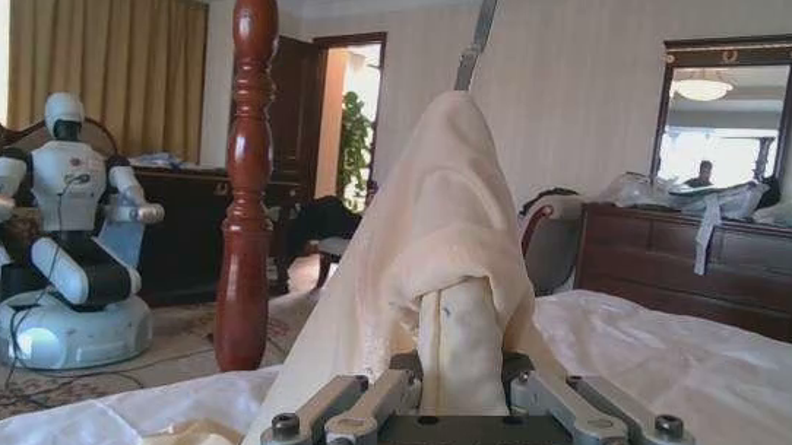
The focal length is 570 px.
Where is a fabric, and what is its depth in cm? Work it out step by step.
Pixel: (95, 34)
Endpoints: (11, 40), (203, 61)
Apparent size = √((203 − 11)² + (61 − 40)²) = 193 px
Actual size ≈ 153.1 cm
Distance from the camera = focal length × actual size ÷ apparent size = 570 × 153.1 ÷ 193 = 452.2 cm
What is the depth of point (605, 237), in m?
3.269
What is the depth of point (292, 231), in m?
4.204
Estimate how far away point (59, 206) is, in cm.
246.3
